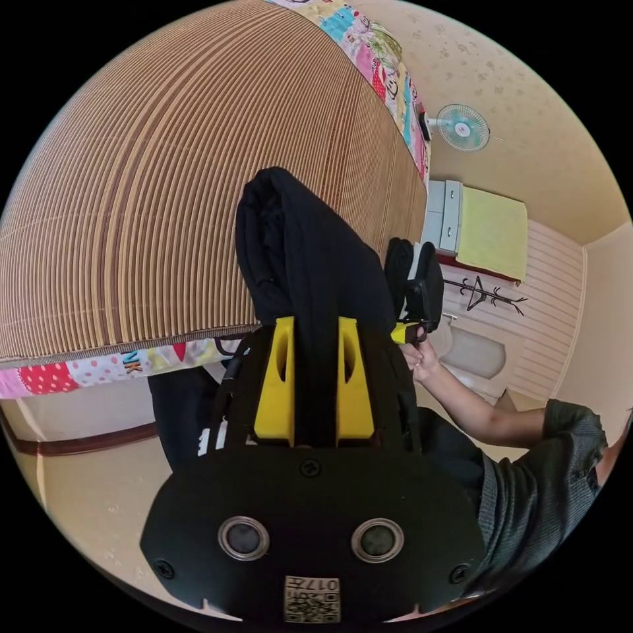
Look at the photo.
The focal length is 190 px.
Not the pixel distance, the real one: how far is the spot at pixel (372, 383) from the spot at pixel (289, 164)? It's about 0.309m.
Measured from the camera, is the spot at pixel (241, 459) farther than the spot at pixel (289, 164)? no
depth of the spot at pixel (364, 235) Around 0.447m.
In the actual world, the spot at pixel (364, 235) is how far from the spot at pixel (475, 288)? 1.877m
